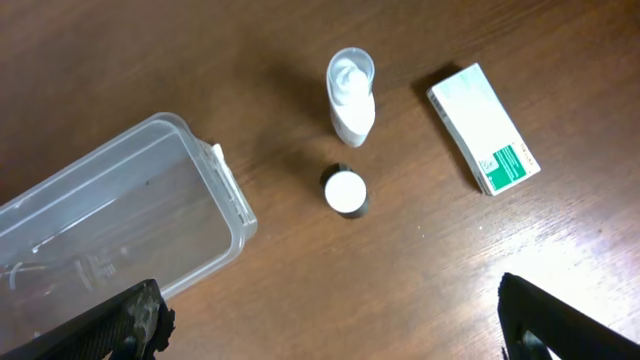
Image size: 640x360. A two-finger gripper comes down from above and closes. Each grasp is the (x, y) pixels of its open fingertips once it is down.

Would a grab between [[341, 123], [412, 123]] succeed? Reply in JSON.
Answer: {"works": false, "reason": "misses"}

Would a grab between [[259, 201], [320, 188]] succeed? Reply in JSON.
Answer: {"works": false, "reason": "finger_hits_object"}

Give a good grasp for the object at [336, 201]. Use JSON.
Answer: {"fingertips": [[340, 222], [349, 160]]}

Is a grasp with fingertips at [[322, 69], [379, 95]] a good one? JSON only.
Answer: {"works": true}

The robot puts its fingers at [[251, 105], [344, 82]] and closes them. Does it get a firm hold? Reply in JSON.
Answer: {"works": false, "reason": "finger_hits_object"}

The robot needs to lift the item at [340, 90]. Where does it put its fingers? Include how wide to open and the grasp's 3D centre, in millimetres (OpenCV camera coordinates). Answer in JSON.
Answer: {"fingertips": [[313, 107], [391, 73]], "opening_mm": 61, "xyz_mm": [25, -64, 235]}

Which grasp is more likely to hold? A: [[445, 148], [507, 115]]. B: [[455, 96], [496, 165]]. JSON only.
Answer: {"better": "A", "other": "too_narrow"}

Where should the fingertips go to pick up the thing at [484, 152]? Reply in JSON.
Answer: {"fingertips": [[440, 148], [502, 99]]}

